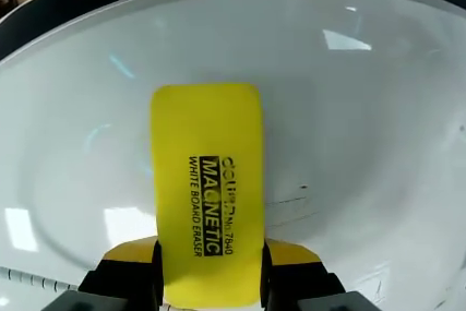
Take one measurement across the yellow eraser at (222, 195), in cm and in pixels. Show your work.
Physical span ≈ 4.3 cm
Endpoints: (156, 196), (262, 195)
Span in the image = sqrt((262 - 156)^2 + (196 - 195)^2) = 106 px
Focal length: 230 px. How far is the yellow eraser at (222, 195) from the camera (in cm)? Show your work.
Depth = focal length * physical span / span in the image = 230 * 4.3 / 106 = 9.3 cm
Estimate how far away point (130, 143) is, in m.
0.128
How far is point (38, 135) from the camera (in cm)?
13.4
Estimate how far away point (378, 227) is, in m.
0.115
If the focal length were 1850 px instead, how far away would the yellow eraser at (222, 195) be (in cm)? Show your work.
Depth = focal length * physical span / span in the image = 1850 * 4.3 / 106 = 75.0 cm
